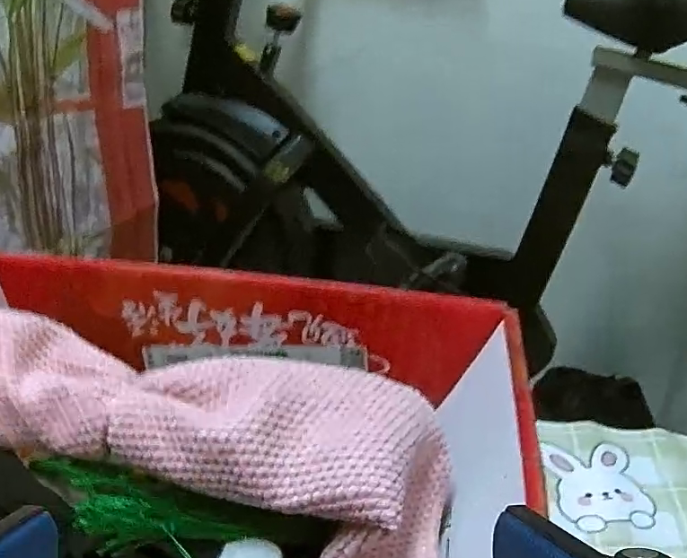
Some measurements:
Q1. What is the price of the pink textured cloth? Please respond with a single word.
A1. Unknown

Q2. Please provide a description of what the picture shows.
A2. The picture shows an open red box with a white interior side holding a pink textured cloth and green stringy material, with a black exercise bike behind it and a pale green fabric bearing a white rabbit design to the right.

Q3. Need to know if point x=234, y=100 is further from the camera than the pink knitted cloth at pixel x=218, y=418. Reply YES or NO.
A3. YES

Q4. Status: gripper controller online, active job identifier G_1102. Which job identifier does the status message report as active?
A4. The active job identifier is G_1102.

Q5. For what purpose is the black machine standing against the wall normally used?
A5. It is normally used for indoor cycling exercise.

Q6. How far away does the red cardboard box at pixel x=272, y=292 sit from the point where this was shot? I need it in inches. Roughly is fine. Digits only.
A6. 14

